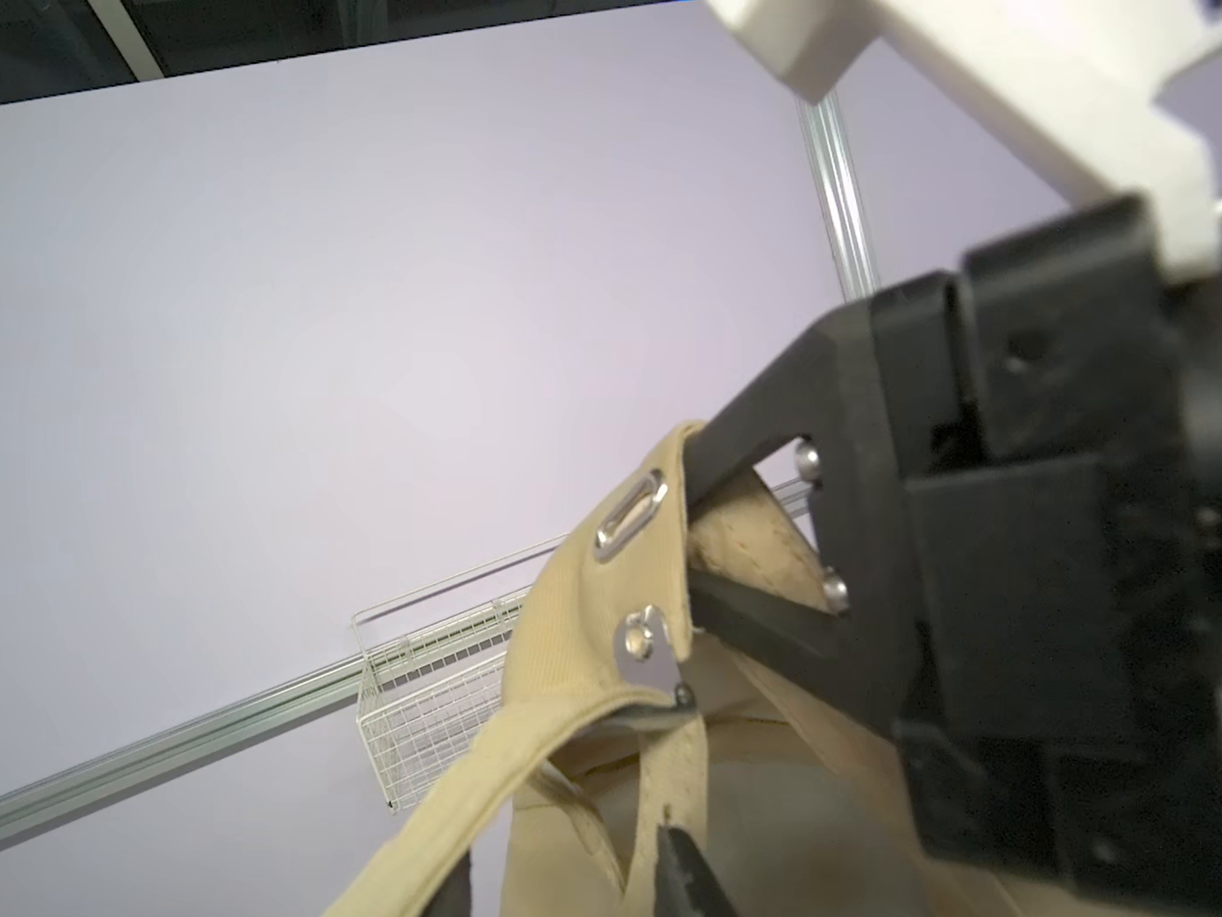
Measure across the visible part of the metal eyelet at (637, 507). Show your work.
Real span ~ 2.3 cm
Endpoints: (594, 555), (664, 478)
Span in the image = sqrt((664 - 594)**2 + (555 - 478)**2) = 104 px
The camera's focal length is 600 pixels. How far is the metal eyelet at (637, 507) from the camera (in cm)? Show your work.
Depth = focal length * real span / span in the image = 600 * 2.3 / 104 = 13.3 cm
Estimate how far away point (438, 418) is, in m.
0.621
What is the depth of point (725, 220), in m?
0.700
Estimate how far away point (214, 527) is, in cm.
57.1
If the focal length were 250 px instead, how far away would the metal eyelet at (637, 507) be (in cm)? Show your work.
Depth = focal length * real span / span in the image = 250 * 2.3 / 104 = 5.5 cm
